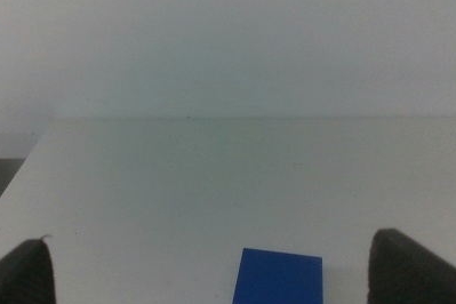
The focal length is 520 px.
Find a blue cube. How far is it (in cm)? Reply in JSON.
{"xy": [279, 294], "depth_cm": 29.5}
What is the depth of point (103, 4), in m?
0.580
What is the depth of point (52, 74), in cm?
62.2
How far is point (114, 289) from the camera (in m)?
0.377
